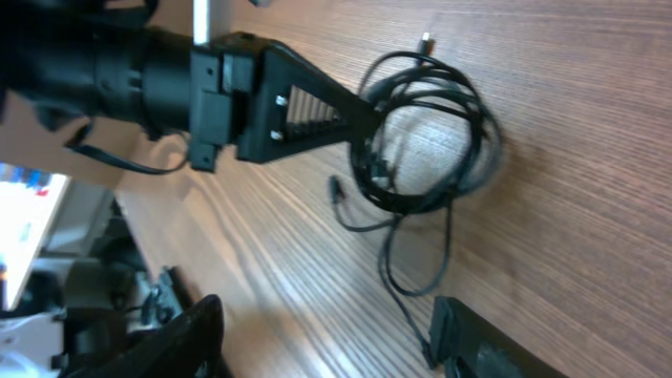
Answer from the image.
The z-distance from the camera to pixel column 144, row 184 is 0.703 m.
Pixel column 390, row 127 sits 0.332 m from the camera.
The camera sees pixel column 636, row 142 at a depth of 0.209 m.
For pixel column 404, row 300 versus pixel column 665, row 74, the deeper object is pixel column 404, row 300.
Pixel column 258, row 88 is at a depth of 0.179 m.
Pixel column 636, row 142 and pixel column 390, row 127 are 0.184 m apart.
